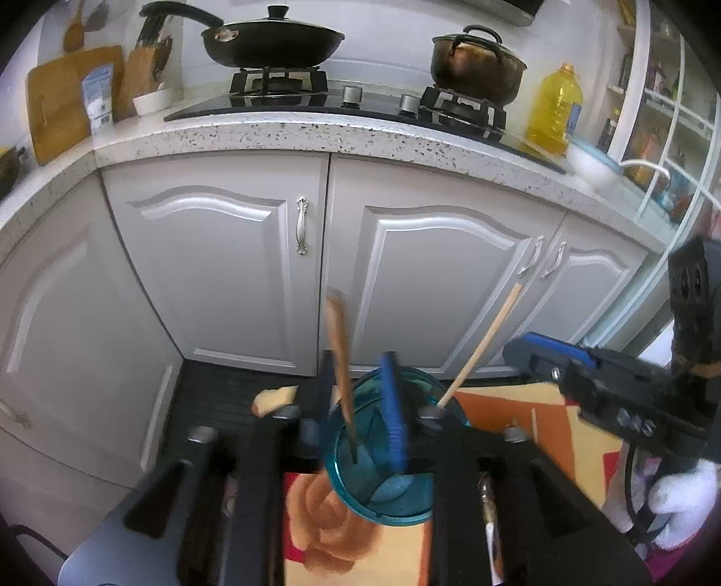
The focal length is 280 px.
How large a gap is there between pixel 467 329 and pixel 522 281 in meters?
0.189

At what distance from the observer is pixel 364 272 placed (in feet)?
1.686

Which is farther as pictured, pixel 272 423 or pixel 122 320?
pixel 122 320

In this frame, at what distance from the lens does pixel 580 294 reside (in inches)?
22.28

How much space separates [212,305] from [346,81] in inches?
29.59

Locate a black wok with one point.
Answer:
(270, 40)

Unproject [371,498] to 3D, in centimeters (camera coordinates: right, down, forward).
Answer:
(1.1, 15.3, 16.8)

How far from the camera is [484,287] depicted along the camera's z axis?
1.788 ft

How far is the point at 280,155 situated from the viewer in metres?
0.344

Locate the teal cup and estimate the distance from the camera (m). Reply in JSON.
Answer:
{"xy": [392, 493], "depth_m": 0.175}

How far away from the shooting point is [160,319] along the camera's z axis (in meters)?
0.623

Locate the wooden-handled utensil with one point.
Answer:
(338, 342)

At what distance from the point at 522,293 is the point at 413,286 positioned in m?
0.271

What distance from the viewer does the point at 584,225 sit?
413 millimetres

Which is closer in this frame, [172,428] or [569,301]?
[569,301]

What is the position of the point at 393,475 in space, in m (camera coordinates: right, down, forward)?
(0.030, 0.146, 0.189)

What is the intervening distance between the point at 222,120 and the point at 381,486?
45.9 cm

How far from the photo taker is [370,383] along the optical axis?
0.203 meters

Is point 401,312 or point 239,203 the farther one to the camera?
point 401,312

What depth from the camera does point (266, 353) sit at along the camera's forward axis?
727 mm
